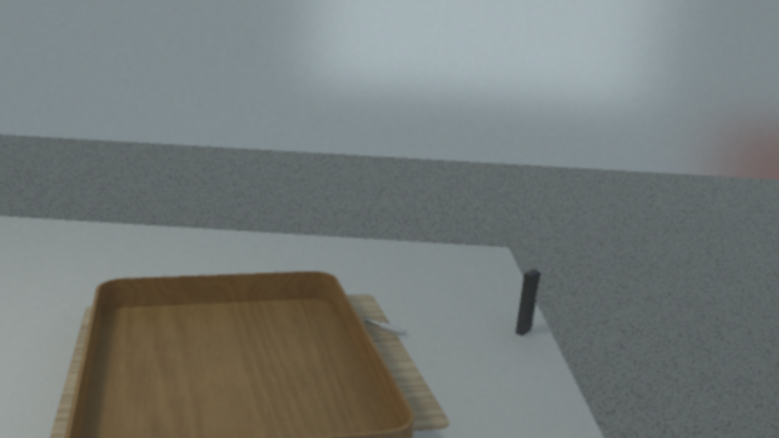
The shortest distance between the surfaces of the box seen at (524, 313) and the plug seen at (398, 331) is 100 millimetres.
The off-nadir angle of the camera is 73 degrees.
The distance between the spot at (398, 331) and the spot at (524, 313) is 112 millimetres.
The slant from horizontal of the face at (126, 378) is 0 degrees.
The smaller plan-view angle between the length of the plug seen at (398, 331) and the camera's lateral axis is 31 degrees.
